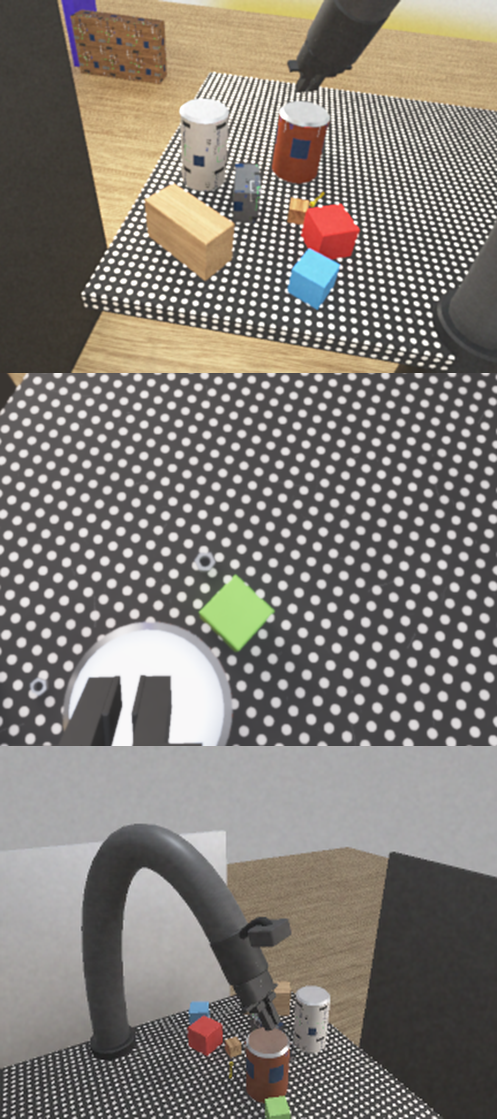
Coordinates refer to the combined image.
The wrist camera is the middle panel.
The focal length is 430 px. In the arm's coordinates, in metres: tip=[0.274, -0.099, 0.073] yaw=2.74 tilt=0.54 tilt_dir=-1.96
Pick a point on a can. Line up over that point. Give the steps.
Can: at (160, 657)
Spot straight below the gripper: (144, 685)
Offset right in the image ~ 0.007 m
Offset up in the image ~ 0.012 m
Image right, in the arm's axes = (cos(yaw), sin(yaw)) = (cos(2.74), sin(2.74)) = (-0.920, 0.391)
Image up, in the arm's axes = (-sin(yaw), cos(yaw)) = (-0.391, -0.920)
Move = offset right * image right + offset up * image up = 0.007 * (-0.920, 0.391) + 0.012 * (-0.391, -0.920) = (-0.011, -0.008) m
Target = tip + move = (0.274, -0.099) + (-0.011, -0.008) = (0.263, -0.107) m
Distance to move = sqrt((-0.011)**2 + (-0.008)**2) = 0.014 m
Lined up already (within 0.02 m)? 0.014 < 0.02, so yes
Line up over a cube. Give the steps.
Cube: at (235, 613)
Spot straight below the gripper: (144, 685)
Offset right in the image ~ 0.046 m
Offset up in the image ~ 0.038 m
Image right, in the arm's axes = (cos(yaw), sin(yaw)) = (cos(2.74), sin(2.74)) = (-0.920, 0.391)
Image up, in the arm's axes = (-sin(yaw), cos(yaw)) = (-0.391, -0.920)
Move = offset right * image right + offset up * image up = 0.046 * (-0.920, 0.391) + 0.038 * (-0.391, -0.920) = (-0.057, -0.017) m
Target = tip + move = (0.274, -0.099) + (-0.057, -0.017) = (0.217, -0.116) m
Distance to move = sqrt((-0.057)**2 + (-0.017)**2) = 0.059 m
Lined up already (within 0.02 m)? 0.059 >= 0.02, so no
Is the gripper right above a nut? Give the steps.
Nut: at (205, 556)
Spot straight below the gripper: (144, 685)
Offset right in the image ~ 0.028 m
Offset up in the image ~ 0.082 m
Image right, in the arm's axes = (cos(yaw), sin(yaw)) = (cos(2.74), sin(2.74)) = (-0.920, 0.391)
Image up, in the arm's axes = (-sin(yaw), cos(yaw)) = (-0.391, -0.920)
Move = offset right * image right + offset up * image up = 0.028 * (-0.920, 0.391) + 0.082 * (-0.391, -0.920) = (-0.058, -0.064) m
Target = tip + move = (0.274, -0.099) + (-0.058, -0.064) = (0.216, -0.163) m
Distance to move = sqrt((-0.058)**2 + (-0.064)**2) = 0.086 m
Lined up (within 0.02 m)? 0.086 >= 0.02, so no
